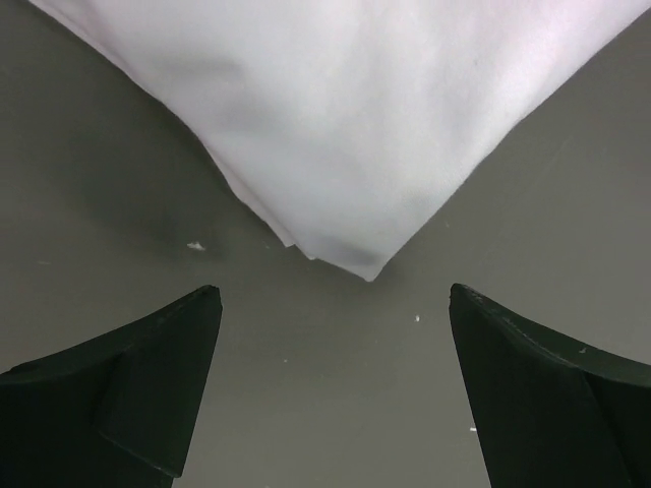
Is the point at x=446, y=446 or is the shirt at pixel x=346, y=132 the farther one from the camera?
The point at x=446, y=446.
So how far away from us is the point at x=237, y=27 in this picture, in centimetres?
12 centimetres.
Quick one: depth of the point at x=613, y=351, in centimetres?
22 centimetres.
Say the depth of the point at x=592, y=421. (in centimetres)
7 centimetres.
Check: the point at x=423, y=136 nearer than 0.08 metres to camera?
Nope.
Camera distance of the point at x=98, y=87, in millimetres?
132 millimetres.
